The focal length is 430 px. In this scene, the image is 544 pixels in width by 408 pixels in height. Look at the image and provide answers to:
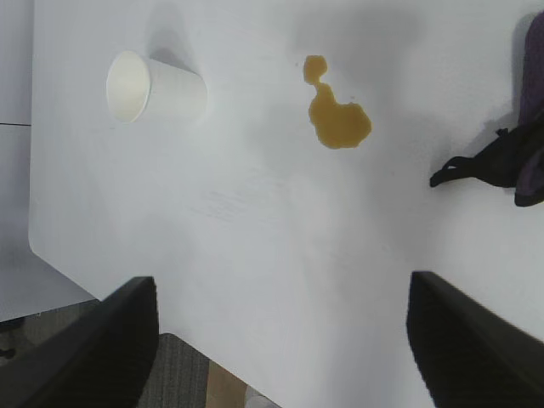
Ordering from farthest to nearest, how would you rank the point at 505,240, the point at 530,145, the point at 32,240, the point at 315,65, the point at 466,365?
the point at 32,240 > the point at 315,65 > the point at 505,240 > the point at 530,145 > the point at 466,365

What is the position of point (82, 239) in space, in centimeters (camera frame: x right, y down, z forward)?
(-27.4, 6.4, 62.5)

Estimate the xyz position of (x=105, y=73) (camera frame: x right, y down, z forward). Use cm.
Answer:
(-21.9, -15.7, 57.0)

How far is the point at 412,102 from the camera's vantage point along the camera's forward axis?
12.69 inches

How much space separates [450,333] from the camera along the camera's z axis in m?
0.10

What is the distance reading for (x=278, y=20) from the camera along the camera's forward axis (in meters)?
0.40

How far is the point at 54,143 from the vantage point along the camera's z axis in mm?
665

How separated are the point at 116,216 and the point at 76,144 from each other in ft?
0.46

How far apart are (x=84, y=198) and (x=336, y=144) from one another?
16.09 inches

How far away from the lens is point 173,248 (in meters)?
0.50

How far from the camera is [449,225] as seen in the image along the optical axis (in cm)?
30.9

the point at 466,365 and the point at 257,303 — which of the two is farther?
the point at 257,303

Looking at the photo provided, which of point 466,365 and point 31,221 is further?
point 31,221

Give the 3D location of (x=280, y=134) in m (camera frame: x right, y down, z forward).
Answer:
(0.006, -0.054, 0.398)

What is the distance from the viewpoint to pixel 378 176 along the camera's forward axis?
1.115 ft

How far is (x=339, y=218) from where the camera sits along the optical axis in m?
0.36

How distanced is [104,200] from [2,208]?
285 mm

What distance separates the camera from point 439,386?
0.10 meters

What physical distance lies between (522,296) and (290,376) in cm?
21.1

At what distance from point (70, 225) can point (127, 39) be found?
0.929 ft

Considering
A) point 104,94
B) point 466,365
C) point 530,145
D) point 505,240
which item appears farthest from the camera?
point 104,94

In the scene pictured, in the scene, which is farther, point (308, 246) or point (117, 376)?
point (308, 246)

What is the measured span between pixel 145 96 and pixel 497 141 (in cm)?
30.9
